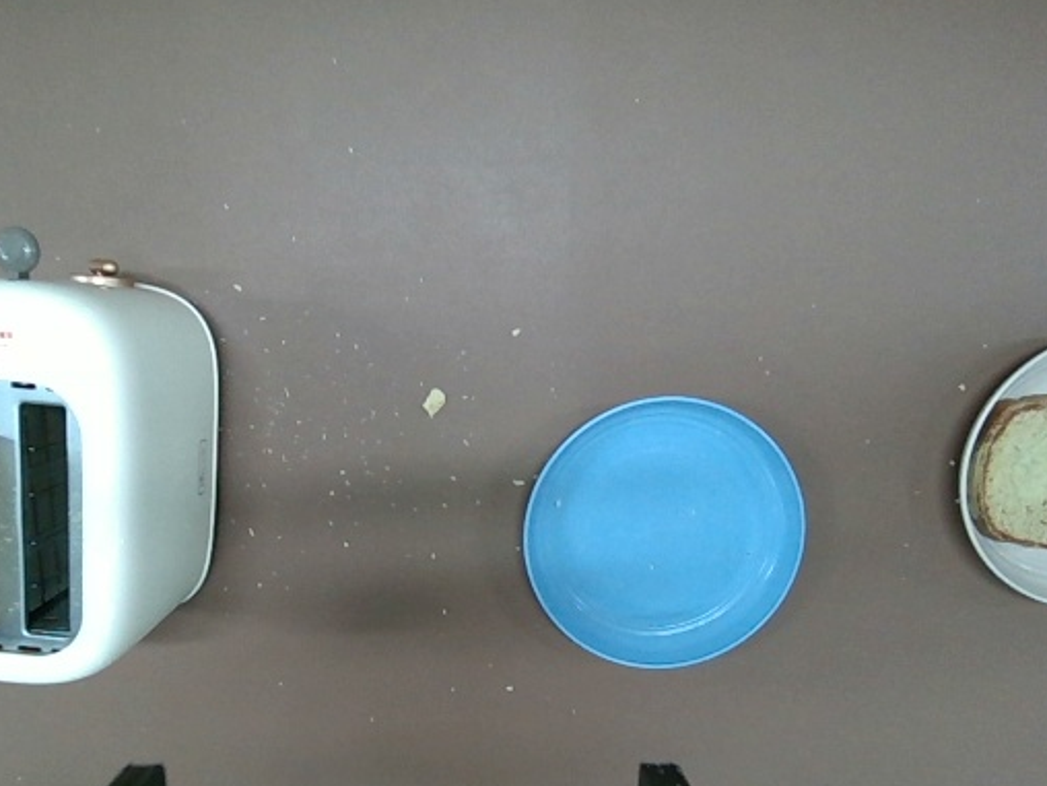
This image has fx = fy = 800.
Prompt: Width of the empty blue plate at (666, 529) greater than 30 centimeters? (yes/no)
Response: no

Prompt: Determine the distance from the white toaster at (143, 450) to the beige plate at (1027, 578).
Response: Somewhere around 60.6 centimeters.

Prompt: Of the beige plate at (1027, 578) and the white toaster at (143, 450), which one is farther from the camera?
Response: The beige plate.

